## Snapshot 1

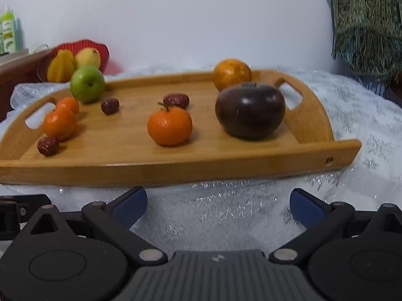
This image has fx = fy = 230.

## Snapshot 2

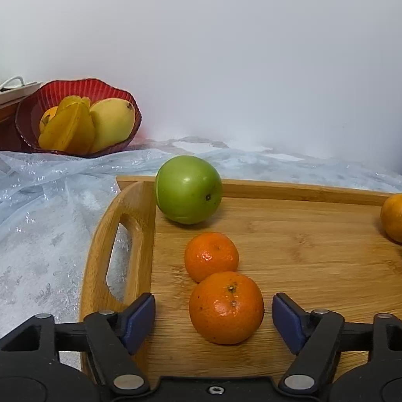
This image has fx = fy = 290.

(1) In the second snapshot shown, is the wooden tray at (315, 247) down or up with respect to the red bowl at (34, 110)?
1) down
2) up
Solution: 1)
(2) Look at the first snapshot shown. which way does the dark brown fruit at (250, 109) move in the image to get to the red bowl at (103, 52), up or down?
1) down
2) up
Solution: 2)
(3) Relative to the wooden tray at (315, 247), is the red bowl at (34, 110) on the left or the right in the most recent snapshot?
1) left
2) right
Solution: 1)
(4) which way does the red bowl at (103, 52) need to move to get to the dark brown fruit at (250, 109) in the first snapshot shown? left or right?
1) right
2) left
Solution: 1)
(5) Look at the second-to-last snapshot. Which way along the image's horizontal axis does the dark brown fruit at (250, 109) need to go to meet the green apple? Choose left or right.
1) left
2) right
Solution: 1)
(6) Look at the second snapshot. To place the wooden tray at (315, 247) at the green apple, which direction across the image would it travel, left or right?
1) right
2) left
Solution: 2)
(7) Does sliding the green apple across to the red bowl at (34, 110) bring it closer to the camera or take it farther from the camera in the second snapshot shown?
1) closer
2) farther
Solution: 2)
